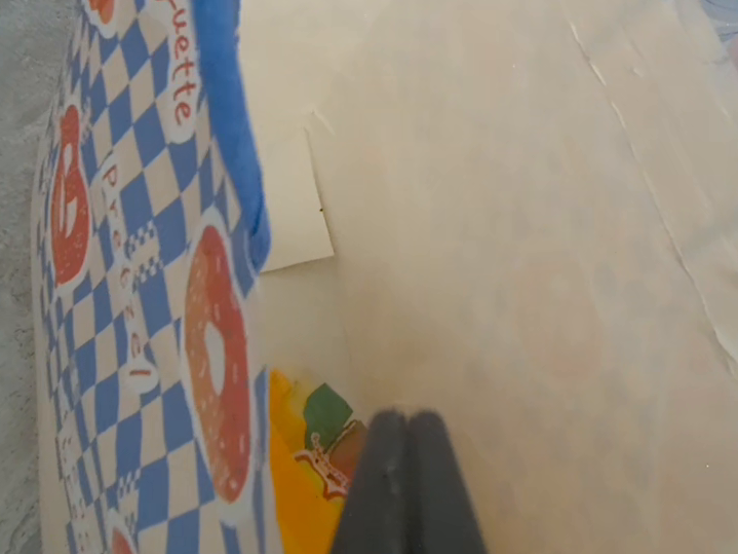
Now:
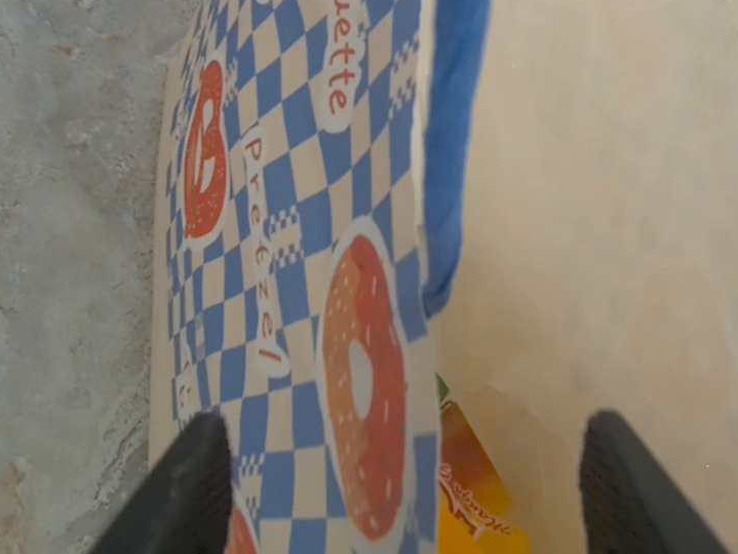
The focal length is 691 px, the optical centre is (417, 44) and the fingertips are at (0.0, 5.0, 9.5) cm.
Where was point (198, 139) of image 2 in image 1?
[61, 186]
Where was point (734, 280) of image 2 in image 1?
[593, 248]
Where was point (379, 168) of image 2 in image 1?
[216, 157]
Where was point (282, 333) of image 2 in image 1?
[149, 346]
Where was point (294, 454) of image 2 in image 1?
[167, 458]
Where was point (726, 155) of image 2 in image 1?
[572, 136]
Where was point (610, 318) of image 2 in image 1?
[496, 309]
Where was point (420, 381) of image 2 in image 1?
[257, 335]
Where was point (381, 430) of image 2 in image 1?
[232, 395]
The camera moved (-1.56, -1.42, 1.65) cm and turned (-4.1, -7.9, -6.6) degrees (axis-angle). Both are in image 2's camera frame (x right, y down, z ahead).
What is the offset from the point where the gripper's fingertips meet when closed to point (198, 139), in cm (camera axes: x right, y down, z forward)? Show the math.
Same point in image 1: (61, 186)
Lens distortion: small, but non-square pixels can throw off triangulation
Depth by eye: about 21.7 cm
Right of the camera: about -6.9 cm
Down from the camera: about 2.8 cm
From the fingertips = (right, down, depth) - fingertips = (-6.9, 2.8, 21.7) - (0.0, 5.0, 9.5) = (-6.9, -2.2, 12.2) cm
Between the fingers? no
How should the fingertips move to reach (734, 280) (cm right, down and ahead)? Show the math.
Same point in image 1: (593, 248)
Lens distortion: small
Corrected for the turn = (593, 248) rotated by (4.1, 7.9, 6.6) degrees = (671, 228)
Shift in x = 671 - 734 = -63 px
Pixels from centre = 671 - 417 = 254 px
Depth = (focal length * move right - pixels from centre * move ahead) / shift = (691 * (-1.56) - 254 * 1.65) / (-63) = (-1077.96 - 419.1) / (-63) = -1497.06 / (-63) = 23.8 cm
Right of the camera: about 10.9 cm
Down from the camera: about 7.6 cm
From the fingertips = (right, down, depth) - fingertips = (10.9, 7.6, 23.8) - (0.0, 5.0, 9.5) = (10.9, 2.6, 14.3) cm
Between the fingers? no
